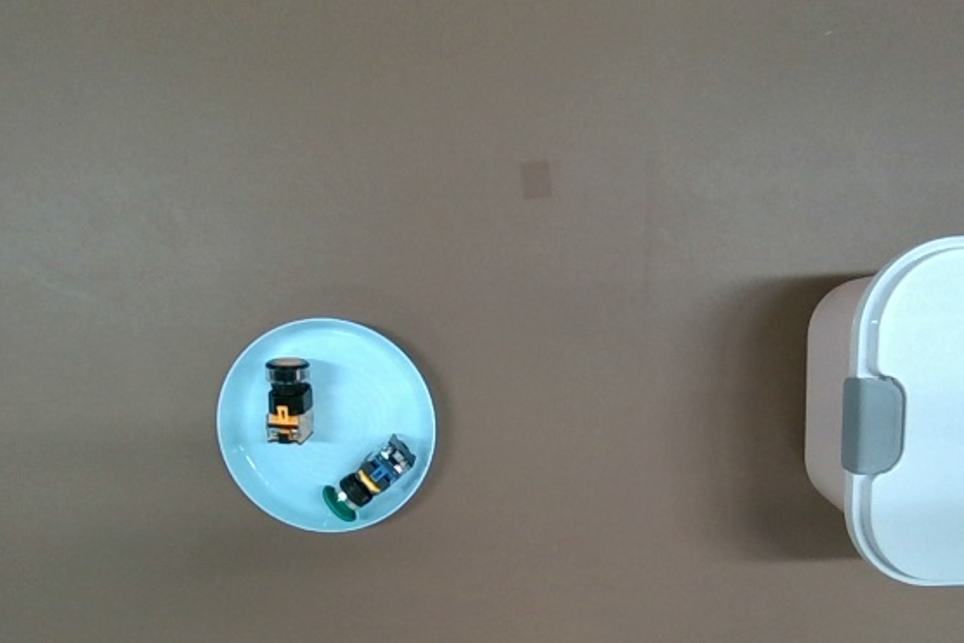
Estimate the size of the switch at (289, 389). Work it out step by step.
Actual span ≈ 6.9 cm
Edge pixels: (289, 359), (289, 442)
Span in the image = 442 - 359 = 83 px
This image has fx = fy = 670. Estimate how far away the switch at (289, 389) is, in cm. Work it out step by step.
Distance = focal length · actual span / span in the image = 670 · 6.9 / 83 = 55.7 cm
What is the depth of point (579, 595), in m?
0.619
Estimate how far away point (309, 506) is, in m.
0.598
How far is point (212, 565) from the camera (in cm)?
60.9
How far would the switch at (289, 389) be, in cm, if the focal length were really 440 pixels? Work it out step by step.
Distance = focal length · actual span / span in the image = 440 · 6.9 / 83 = 36.6 cm
